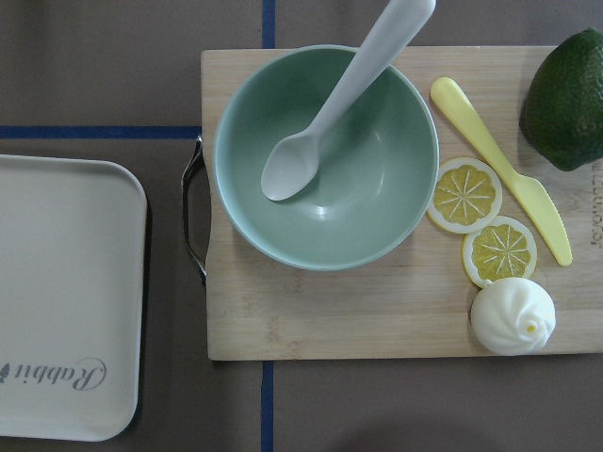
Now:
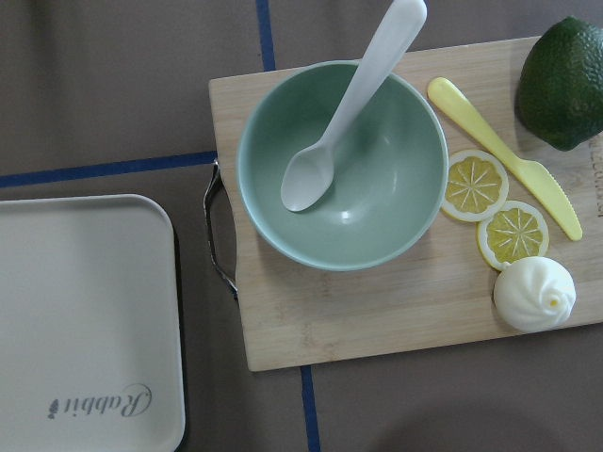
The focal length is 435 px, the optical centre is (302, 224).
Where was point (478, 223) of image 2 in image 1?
[465, 236]
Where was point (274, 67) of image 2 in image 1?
[273, 45]
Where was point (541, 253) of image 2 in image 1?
[526, 275]
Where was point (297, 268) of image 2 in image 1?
[270, 260]
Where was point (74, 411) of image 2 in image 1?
[25, 378]
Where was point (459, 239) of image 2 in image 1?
[443, 250]
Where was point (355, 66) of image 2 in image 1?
[353, 53]
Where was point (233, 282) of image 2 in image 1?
[202, 265]
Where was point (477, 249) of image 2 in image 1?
[460, 262]
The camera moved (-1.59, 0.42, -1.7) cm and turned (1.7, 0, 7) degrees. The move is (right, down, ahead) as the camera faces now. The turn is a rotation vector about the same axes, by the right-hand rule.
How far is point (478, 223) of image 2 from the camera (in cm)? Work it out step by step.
Same point in image 1: (465, 236)
Lens distortion: small
With the camera's turn undone = (465, 236) rotated by (-1.7, 0, -7) degrees = (466, 229)
Shift in x = 466 - 478 = -12 px
Pixels from centre = 466 - 302 = 164 px
Depth = (focal length · move right - pixels from centre · move ahead) / shift = (435 · (-1.59) - 164 · (-1.7)) / (-12) = (-691.65 - (-278.8)) / (-12) = -412.85 / (-12) = 34.4 cm
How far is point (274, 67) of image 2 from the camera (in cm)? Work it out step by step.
Same point in image 1: (273, 45)
Lens distortion: small
With the camera's turn undone = (273, 45) rotated by (-1.7, 0, -7) degrees = (253, 65)
Shift in x = 253 - 274 = -21 px
Pixels from centre = 253 - 302 = -49 px
Depth = (focal length · move right - pixels from centre · move ahead) / shift = (435 · (-1.59) - (-49) · (-1.7)) / (-21) = (-691.65 - 83.3) / (-21) = -774.95 / (-21) = 36.9 cm
